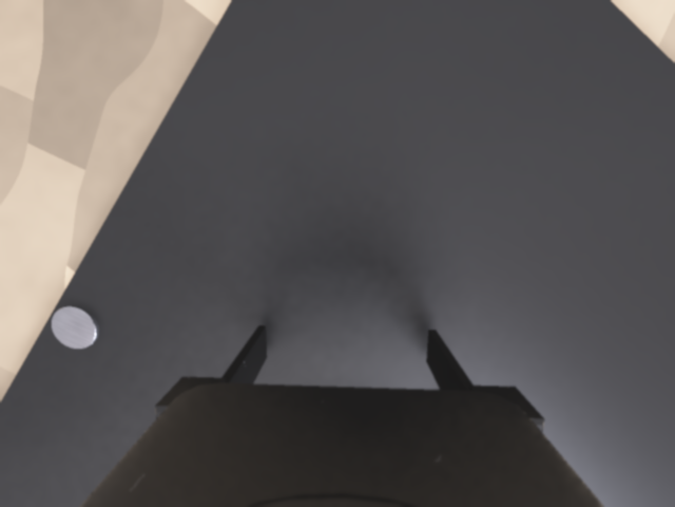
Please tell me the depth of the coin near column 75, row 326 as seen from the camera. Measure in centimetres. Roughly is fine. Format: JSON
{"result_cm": 14}
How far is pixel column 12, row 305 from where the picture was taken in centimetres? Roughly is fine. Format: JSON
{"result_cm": 14}
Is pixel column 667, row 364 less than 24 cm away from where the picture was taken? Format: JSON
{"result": true}
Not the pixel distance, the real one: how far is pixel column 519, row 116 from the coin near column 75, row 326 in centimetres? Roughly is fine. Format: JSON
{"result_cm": 22}
